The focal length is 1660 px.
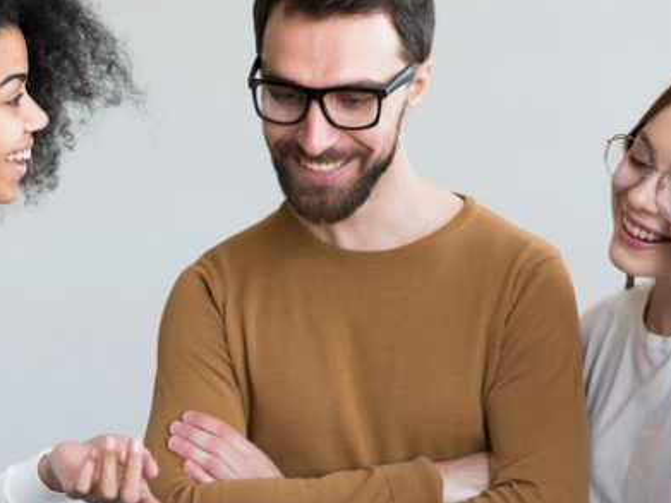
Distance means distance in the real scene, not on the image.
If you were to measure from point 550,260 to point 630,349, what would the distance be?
0.17 m

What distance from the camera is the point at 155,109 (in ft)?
16.5

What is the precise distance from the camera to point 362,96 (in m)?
2.32

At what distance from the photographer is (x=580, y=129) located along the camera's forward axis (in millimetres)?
4825

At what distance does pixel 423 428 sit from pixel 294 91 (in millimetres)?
501

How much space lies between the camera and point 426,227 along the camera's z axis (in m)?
2.42

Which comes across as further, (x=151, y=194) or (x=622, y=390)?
(x=151, y=194)

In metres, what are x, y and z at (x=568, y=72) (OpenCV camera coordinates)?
(0.67, -0.51, 4.82)

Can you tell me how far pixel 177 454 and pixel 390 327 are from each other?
1.15ft

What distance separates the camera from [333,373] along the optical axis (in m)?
2.35

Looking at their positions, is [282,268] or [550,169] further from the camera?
[550,169]

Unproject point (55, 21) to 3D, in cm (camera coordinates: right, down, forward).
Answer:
(-40, -33, 236)

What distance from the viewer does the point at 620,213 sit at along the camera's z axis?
2280 millimetres

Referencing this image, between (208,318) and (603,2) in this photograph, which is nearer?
(208,318)

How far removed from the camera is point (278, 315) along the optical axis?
2403 mm

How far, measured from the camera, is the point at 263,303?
2.41 metres

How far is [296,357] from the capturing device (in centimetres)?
237

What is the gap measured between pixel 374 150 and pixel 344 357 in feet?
0.97

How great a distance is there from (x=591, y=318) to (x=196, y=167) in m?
2.70

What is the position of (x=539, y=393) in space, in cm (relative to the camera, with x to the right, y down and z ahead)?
(28, 19, 227)

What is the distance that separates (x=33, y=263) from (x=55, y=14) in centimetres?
284
